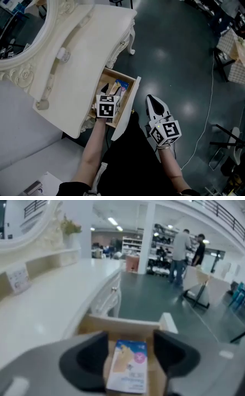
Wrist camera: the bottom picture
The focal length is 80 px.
Operator: Please identify which of the packet near 129,366 and the point at 170,274 is nearest the camera.
a. the packet near 129,366
b. the point at 170,274
Robot: a.
Operator: in the picture how much farther away the point at 68,257 is than the point at 129,353
a. 11.3 centimetres
b. 19.9 centimetres
c. 3.7 centimetres
d. 6.4 centimetres
Robot: b.
Operator: The point at 91,311 is it farther from camera than the point at 106,300?
a. No
b. Yes
Robot: a.
Operator: The point at 90,281 nearer to the lens than the point at 191,326?
a. Yes
b. No
Robot: a.
